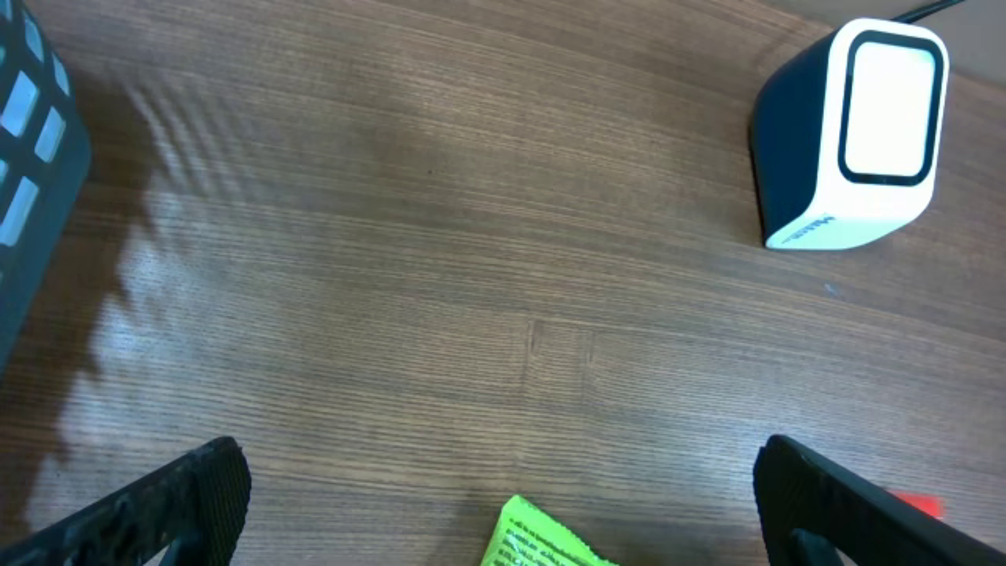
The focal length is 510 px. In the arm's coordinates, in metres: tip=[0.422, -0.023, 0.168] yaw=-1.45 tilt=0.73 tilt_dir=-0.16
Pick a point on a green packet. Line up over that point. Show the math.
Green packet: pixel (532, 541)
Where the gripper would land: (418, 429)
Offset right in the image ≈ 0.057 m
Offset up in the image ≈ -0.053 m
Image right, in the arm's axes = (cos(yaw), sin(yaw)) = (cos(-1.45), sin(-1.45)) = (0.121, -0.993)
Image up, in the arm's axes = (-sin(yaw), cos(yaw)) = (0.993, 0.121)
Move = offset right * image right + offset up * image up = 0.057 * (0.121, -0.993) + (-0.053) * (0.993, 0.121) = (-0.046, -0.063) m
New position = tip + move = (0.422, -0.023) + (-0.046, -0.063) = (0.376, -0.086) m
Length of the move = sqrt((-0.046)^2 + (-0.063)^2) = 0.078 m
Already lined up (within 0.02 m)? 0.078 >= 0.02, so no
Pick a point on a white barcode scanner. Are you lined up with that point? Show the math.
White barcode scanner: pixel (846, 118)
Where the gripper would land: (418, 429)
Offset right in the image ≈ 0.229 m
Offset up in the image ≈ 0.174 m
Image right, in the arm's axes = (cos(yaw), sin(yaw)) = (cos(-1.45), sin(-1.45)) = (0.121, -0.993)
Image up, in the arm's axes = (-sin(yaw), cos(yaw)) = (0.993, 0.121)
Move = offset right * image right + offset up * image up = 0.229 * (0.121, -0.993) + 0.174 * (0.993, 0.121) = (0.200, -0.206) m
New position = tip + move = (0.422, -0.023) + (0.200, -0.206) = (0.622, -0.229) m
Length of the move = sqrt(0.200^2 + (-0.206)^2) = 0.287 m
Lined up (within 0.02 m)? 0.287 >= 0.02, so no
